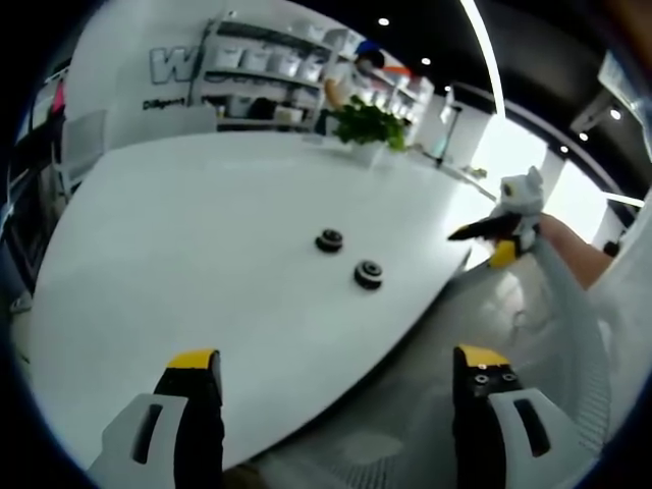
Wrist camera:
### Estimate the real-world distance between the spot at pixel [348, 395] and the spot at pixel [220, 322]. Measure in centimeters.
14.9 cm.

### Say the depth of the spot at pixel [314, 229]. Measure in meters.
0.377 m.

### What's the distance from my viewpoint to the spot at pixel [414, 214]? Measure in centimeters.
58.1 cm.

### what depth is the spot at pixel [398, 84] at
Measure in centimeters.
266.7 cm.

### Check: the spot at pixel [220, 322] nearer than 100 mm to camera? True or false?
False.

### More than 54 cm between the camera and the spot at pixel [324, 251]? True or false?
False.

